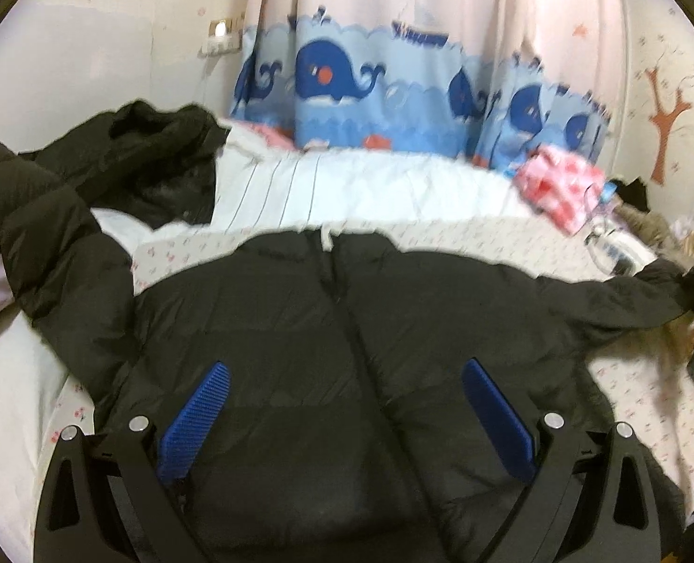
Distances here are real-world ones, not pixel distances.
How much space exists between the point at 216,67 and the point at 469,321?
1164mm

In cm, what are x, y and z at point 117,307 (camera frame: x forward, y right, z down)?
(21.1, -21.9, 2.5)

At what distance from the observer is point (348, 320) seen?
0.323 metres

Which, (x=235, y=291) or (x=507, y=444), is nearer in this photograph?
(x=507, y=444)

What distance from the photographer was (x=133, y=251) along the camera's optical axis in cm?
39.5

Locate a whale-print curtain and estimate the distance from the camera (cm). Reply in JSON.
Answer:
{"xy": [345, 80], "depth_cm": 77.7}

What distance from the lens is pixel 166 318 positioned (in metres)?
0.270

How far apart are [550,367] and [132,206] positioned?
0.717 metres

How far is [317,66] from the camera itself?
0.724 m

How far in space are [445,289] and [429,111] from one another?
0.805 metres

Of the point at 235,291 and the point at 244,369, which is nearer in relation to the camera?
the point at 244,369

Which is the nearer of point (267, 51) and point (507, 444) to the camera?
point (507, 444)

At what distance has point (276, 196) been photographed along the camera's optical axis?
25.07 inches

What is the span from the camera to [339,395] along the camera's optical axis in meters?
0.219

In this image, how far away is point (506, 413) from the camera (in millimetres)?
74

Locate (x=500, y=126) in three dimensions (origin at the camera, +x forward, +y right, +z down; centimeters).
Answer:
(80.6, 53.9, -54.6)

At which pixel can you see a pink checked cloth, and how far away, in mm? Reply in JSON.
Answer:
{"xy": [561, 188], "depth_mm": 675}

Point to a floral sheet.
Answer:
[650, 418]

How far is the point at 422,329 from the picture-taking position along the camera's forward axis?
304mm

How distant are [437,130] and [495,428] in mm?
1068

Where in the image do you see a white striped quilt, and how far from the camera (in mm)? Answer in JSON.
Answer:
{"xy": [345, 179], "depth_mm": 710}

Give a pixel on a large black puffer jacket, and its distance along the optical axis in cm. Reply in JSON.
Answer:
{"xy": [345, 324], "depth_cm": 31.6}
